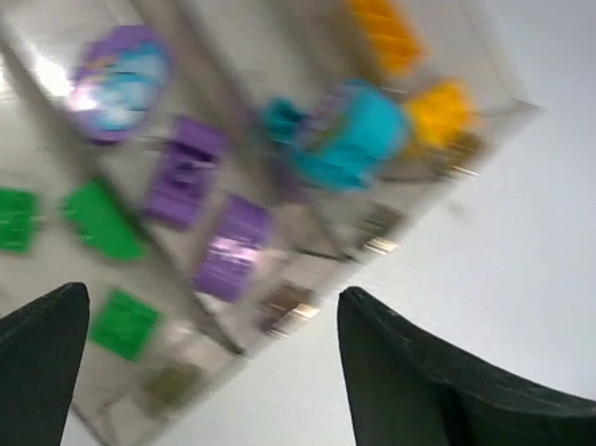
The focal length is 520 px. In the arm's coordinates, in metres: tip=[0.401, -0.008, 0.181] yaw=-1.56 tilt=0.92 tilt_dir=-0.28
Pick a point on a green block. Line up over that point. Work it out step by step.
Green block: at (124, 322)
Going straight down, the gripper lands at: (121, 262)
Error right in the picture ≈ -0.001 m
Error up in the picture ≈ -0.032 m
Picture right, in the arm's axes = (cos(yaw), sin(yaw)) = (cos(-1.56), sin(-1.56)) = (0.011, -1.000)
Picture up, in the arm's axes = (-sin(yaw), cos(yaw)) = (1.000, 0.011)
Move = error right * picture right + error up * picture up = -0.001 * (0.011, -1.000) + (-0.032) * (1.000, 0.011) = (-0.032, 0.001) m
New position = tip + move = (0.401, -0.008) + (-0.032, 0.001) = (0.369, -0.007) m
Length of the move = sqrt((-0.032)^2 + 0.001^2) = 0.032 m
Lined up before the move (within 0.02 m)? 0.032 >= 0.02, so no
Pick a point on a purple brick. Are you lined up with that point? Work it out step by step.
Purple brick: at (243, 229)
Going straight down, the gripper lands at: (121, 262)
Error right in the picture ≈ 0.065 m
Error up in the picture ≈ 0.019 m
Picture right, in the arm's axes = (cos(yaw), sin(yaw)) = (cos(-1.56), sin(-1.56)) = (0.011, -1.000)
Picture up, in the arm's axes = (-sin(yaw), cos(yaw)) = (1.000, 0.011)
Move = error right * picture right + error up * picture up = 0.065 * (0.011, -1.000) + 0.019 * (1.000, 0.011) = (0.020, -0.065) m
New position = tip + move = (0.401, -0.008) + (0.020, -0.065) = (0.421, -0.073) m
Length of the move = sqrt(0.020^2 + (-0.065)^2) = 0.068 m
Lined up (within 0.02 m)? 0.068 >= 0.02, so no
